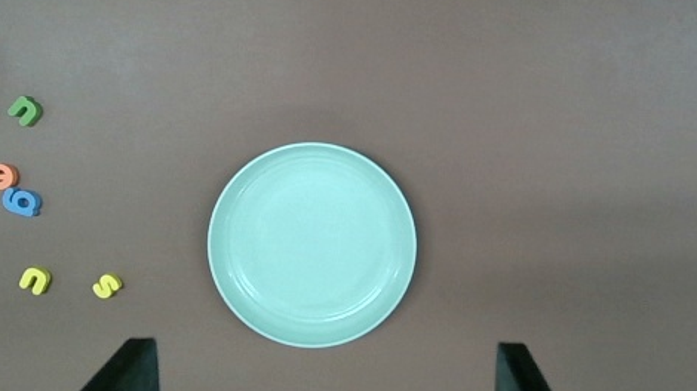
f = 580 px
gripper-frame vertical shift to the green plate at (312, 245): Down 8.5 cm.
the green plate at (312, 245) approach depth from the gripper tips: 39.6 cm.
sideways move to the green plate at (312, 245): Left 4.2 cm.
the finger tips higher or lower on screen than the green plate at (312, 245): Lower.
